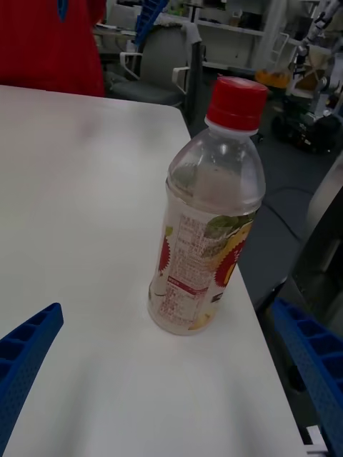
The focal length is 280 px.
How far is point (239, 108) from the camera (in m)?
0.15
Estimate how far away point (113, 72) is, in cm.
320.3
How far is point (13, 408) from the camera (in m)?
0.09
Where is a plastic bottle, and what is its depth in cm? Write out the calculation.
Pixel: (207, 214)
Opposite edges: (168, 199), (255, 216)
Span in the image = √((255 - 168)² + (216 - 199)²) = 89 px
Physical span ≈ 5.9 cm
Distance from the camera = focal length × physical span / span in the image = 280 × 5.9 / 89 = 18.6 cm
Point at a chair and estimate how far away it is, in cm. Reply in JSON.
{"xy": [153, 64], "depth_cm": 263.5}
